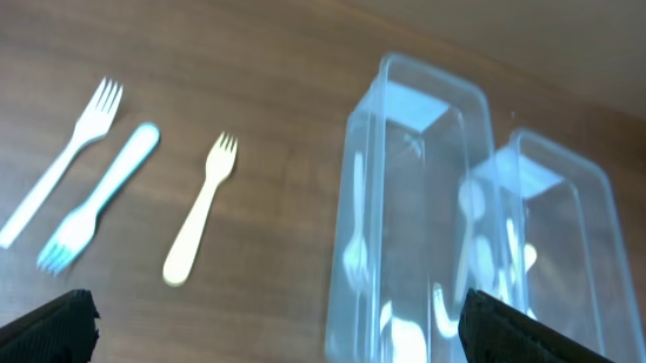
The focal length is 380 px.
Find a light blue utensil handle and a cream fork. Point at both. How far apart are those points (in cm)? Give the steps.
Light blue utensil handle: pixel (139, 147), depth ≈ 37.1 cm
Cream fork: pixel (220, 162), depth ≈ 39.1 cm
Offset in the image plane ≈ 7.8 cm
Depth offset = 39.1 − 37.1 = 2.0 cm
Total distance = √(offset in the image plane² + depth offset²) = √(7.8² + 2.0²) = 8.1 cm
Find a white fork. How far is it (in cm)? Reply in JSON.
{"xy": [94, 121], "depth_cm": 36.9}
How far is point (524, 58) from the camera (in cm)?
62.6
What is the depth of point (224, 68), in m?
0.449
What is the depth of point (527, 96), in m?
0.628
